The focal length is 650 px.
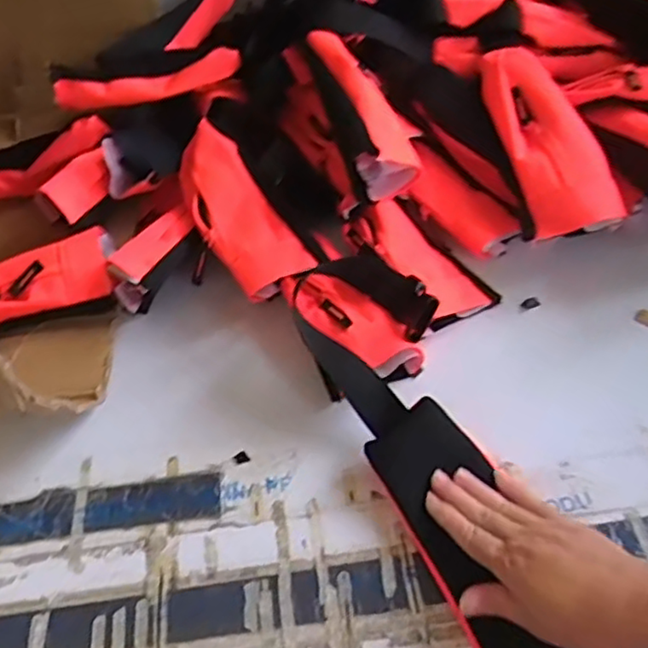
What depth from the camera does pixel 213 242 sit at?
639mm

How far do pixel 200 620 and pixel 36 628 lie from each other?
133 mm

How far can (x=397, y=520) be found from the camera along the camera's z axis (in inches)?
21.26

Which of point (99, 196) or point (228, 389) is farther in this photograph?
point (99, 196)

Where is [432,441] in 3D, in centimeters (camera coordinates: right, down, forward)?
(8.9, 9.6, 54.2)

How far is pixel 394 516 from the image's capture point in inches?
21.40

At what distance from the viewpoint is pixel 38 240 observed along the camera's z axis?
75.3 centimetres

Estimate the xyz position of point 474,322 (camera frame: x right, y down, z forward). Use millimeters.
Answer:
(147, -2, 640)

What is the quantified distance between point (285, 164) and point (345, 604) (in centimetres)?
46.6

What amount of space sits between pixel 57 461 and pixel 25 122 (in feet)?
1.820

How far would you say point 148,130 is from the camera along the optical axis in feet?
2.347

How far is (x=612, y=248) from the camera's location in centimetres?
65.2

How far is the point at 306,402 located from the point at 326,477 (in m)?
0.074

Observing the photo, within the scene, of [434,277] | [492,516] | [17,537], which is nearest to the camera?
[492,516]

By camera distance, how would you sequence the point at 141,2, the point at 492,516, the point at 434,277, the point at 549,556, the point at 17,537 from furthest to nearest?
the point at 141,2 → the point at 434,277 → the point at 17,537 → the point at 492,516 → the point at 549,556

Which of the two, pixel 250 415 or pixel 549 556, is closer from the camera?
pixel 549 556

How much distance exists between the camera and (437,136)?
70.4 cm

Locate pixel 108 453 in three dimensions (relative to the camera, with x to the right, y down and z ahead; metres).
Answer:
(-0.200, 0.120, 0.601)

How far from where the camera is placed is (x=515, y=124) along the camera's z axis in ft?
2.137

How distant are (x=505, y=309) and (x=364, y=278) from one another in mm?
149

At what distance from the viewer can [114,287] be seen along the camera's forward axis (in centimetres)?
65.3

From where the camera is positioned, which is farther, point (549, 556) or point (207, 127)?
point (207, 127)

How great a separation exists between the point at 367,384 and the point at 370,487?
8.6 cm
